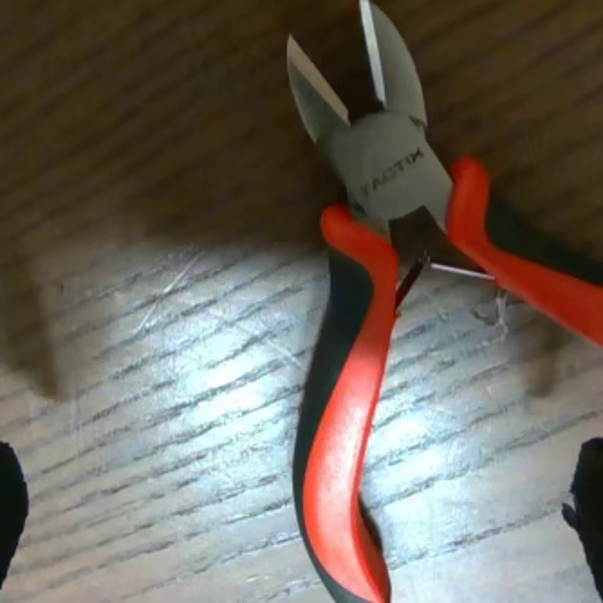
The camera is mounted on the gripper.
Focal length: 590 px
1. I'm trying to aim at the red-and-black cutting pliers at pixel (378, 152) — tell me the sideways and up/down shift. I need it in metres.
Just 0.013 m right and 0.053 m up.
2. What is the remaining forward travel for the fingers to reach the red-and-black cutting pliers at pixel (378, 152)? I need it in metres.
That'd be 0.010 m.
